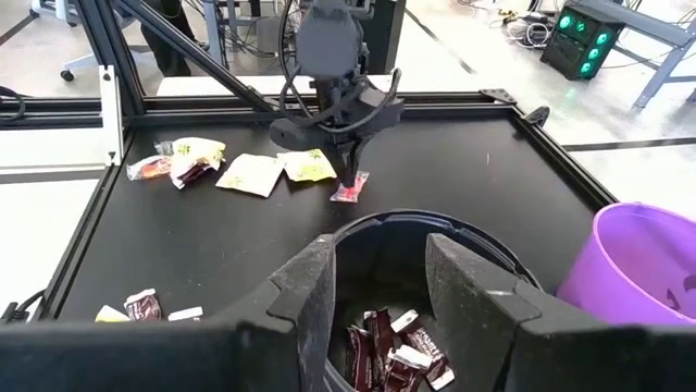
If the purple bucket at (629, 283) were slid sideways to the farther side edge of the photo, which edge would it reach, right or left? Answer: left
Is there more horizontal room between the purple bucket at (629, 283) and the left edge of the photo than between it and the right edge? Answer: yes
